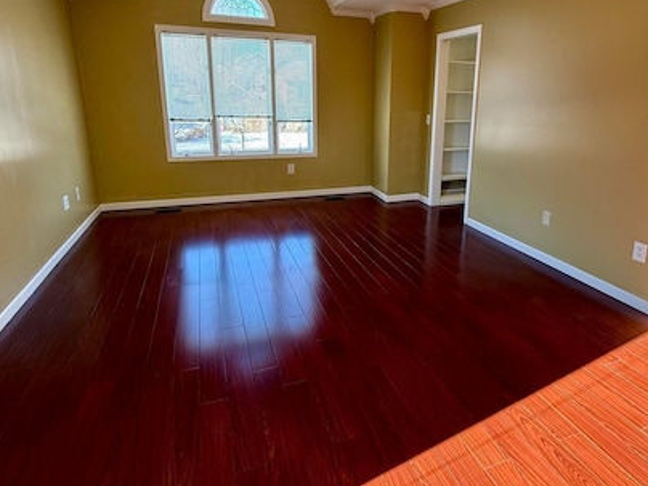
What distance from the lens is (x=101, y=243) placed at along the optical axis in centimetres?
404

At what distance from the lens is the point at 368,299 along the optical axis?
288 cm

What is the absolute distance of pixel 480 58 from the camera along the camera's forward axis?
3.63 meters

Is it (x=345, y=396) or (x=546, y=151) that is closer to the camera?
(x=345, y=396)

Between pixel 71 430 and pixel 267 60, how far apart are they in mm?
4139

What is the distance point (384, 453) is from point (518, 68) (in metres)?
3.16

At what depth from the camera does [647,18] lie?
2131 mm

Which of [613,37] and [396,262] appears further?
[396,262]

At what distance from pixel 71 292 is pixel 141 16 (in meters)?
3.01

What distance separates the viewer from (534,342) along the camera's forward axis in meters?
2.35

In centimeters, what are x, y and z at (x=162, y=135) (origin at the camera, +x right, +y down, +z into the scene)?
(-183, -128, 478)

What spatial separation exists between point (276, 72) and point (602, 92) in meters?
3.59

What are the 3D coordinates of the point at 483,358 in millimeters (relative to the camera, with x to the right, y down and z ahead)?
(888, 615, 2237)

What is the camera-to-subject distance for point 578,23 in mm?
2587

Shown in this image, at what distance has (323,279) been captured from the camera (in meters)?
3.17

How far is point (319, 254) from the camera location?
3634 millimetres

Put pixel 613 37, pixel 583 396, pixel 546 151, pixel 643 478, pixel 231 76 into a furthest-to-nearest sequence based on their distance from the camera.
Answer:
pixel 231 76 → pixel 546 151 → pixel 613 37 → pixel 583 396 → pixel 643 478

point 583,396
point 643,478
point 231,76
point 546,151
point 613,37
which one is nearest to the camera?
point 643,478

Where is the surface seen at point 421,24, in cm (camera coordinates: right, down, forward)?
(118, -265, 447)

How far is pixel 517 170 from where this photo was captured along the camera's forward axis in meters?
3.46

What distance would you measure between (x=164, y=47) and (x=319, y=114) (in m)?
1.92

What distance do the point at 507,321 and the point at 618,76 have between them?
180 cm

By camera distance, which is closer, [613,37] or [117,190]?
[613,37]
